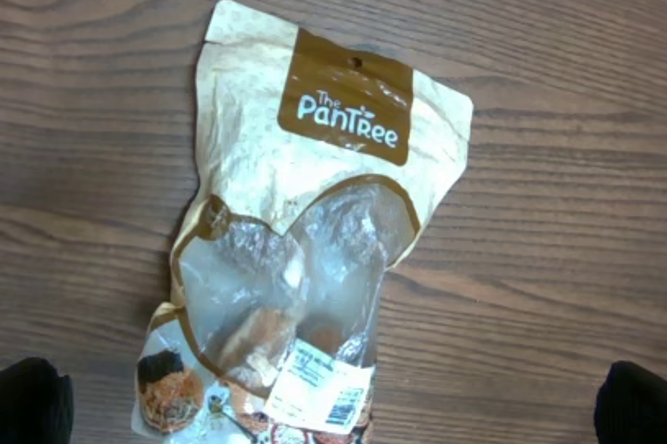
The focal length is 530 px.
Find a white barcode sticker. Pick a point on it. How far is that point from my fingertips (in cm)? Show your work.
Where the fingertips would meet: at (310, 391), depth ~ 9.5 cm
White barcode sticker: at (317, 398), depth ~ 26.7 cm
Forward = object depth - fingertip depth = 26.7 - 9.5 = 17.2 cm
Right of the fingertips ~ 0.1 cm
Down from the fingertips ~ 6.5 cm
Total distance = sqrt(forward**2 + right**2 + down**2) = sqrt(17.2**2 + 0.1**2 + 6.5**2) = 18.4 cm
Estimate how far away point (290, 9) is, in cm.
28.9
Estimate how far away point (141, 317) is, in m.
0.279
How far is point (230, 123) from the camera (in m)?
0.256
